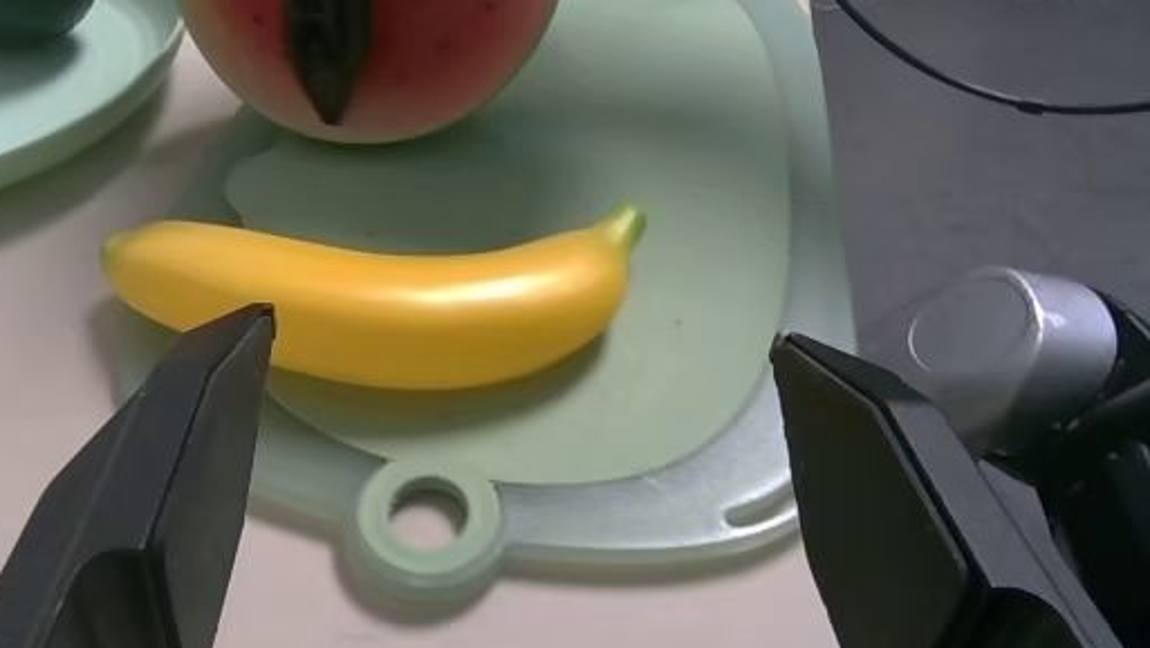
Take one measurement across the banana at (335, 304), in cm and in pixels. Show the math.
Real size ~ 12.8 cm
Endpoints: (137, 311), (621, 295)
Size in the image = sqrt((621 - 137)**2 + (311 - 295)**2) = 484 px
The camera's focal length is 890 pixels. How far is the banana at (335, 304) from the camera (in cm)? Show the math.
Depth = focal length * real size / size in the image = 890 * 12.8 / 484 = 23.5 cm
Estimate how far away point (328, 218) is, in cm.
28.6
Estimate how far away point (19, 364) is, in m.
0.254
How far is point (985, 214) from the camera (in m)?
1.392
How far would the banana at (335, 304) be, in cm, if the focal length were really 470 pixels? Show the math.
Depth = focal length * real size / size in the image = 470 * 12.8 / 484 = 12.4 cm
